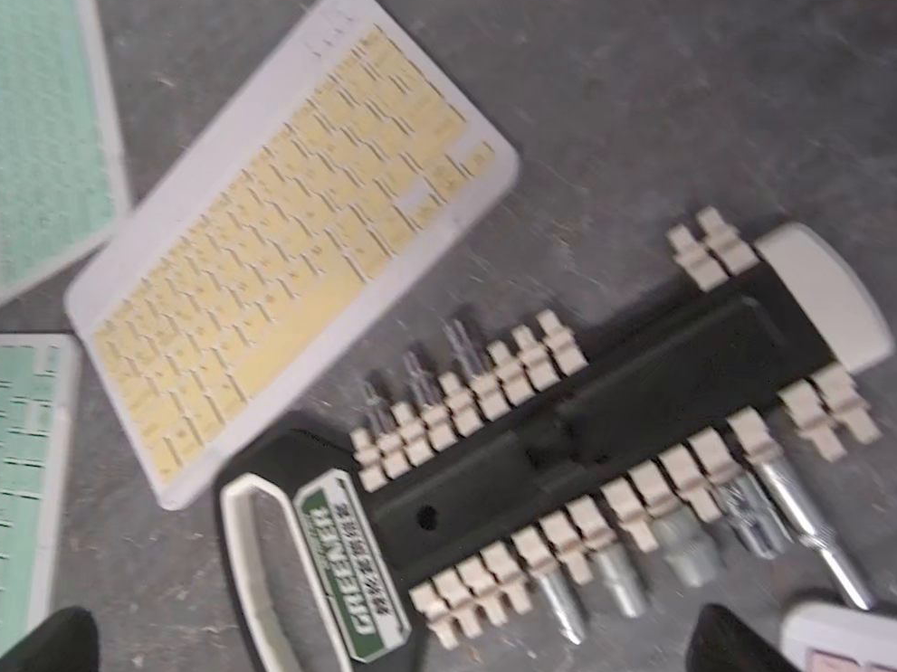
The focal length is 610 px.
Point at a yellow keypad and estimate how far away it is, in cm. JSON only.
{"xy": [283, 233], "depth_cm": 32.1}
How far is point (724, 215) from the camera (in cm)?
24.4
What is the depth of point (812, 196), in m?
0.233
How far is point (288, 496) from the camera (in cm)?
28.3
